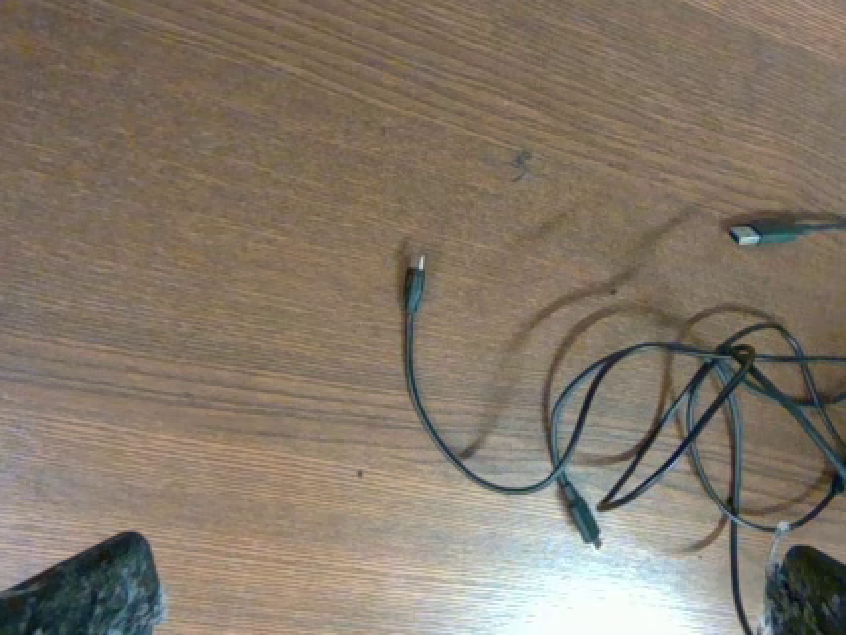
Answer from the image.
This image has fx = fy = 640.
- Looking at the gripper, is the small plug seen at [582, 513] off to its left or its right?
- The lateral correction needed for the small plug seen at [582, 513] is to the right.
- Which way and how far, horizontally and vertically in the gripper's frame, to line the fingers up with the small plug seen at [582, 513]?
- In the gripper's own frame, pointing the fingers straight at the small plug seen at [582, 513] calls for a shift of 6 cm right and 17 cm down.
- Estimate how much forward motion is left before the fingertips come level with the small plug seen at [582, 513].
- Projected onto the approach axis, the distance from the fingertips to the small plug seen at [582, 513] comes to 21 cm.
